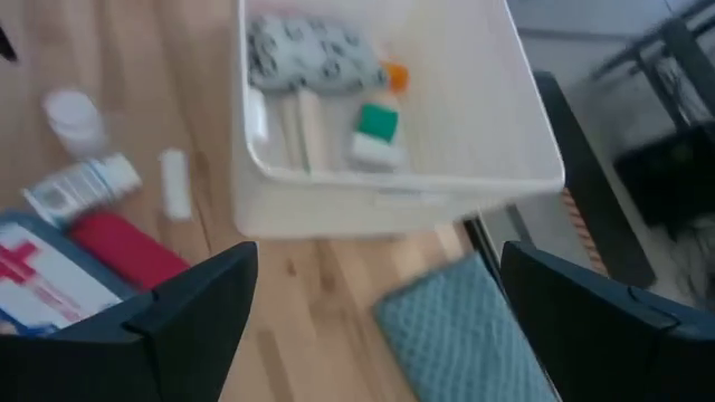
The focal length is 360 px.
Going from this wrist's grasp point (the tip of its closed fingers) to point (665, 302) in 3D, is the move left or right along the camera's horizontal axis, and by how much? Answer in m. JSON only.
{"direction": "right", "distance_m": 0.048}

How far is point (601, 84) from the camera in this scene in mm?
2566

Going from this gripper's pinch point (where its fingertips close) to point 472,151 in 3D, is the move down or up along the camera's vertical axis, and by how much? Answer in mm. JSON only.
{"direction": "up", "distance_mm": 78}

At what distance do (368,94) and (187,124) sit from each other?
0.25m

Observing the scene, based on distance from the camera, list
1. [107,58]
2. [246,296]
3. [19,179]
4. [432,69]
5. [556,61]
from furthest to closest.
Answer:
1. [556,61]
2. [432,69]
3. [107,58]
4. [19,179]
5. [246,296]

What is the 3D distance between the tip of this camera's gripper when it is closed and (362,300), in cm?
35.5

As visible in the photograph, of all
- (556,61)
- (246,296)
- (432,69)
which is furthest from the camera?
(556,61)

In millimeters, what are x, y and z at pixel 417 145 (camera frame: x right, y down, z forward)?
(88, -79, 526)

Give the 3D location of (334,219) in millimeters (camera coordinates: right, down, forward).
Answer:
(-22, 19, 362)

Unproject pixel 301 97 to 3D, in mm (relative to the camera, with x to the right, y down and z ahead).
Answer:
(-71, -132, 470)

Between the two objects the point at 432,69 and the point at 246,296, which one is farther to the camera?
the point at 432,69

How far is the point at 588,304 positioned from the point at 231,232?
0.39 m

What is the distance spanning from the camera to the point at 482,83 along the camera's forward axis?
43.0cm

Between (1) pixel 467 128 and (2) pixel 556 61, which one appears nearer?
(1) pixel 467 128

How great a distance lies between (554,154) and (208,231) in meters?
0.37

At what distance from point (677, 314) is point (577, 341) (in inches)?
0.79

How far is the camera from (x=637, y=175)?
7.448 ft

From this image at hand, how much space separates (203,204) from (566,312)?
0.40m

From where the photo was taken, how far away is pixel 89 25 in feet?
1.41

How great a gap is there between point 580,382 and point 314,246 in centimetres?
38.3

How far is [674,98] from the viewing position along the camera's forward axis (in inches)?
87.52

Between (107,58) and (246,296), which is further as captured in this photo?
(107,58)

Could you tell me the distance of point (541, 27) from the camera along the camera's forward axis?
92.59 inches

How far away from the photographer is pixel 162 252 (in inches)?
13.57

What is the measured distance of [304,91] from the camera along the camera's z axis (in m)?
0.47

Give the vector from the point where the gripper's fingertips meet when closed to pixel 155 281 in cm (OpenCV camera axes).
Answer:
(-19.5, 5.7, 22.3)

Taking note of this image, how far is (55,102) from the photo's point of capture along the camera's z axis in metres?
0.32
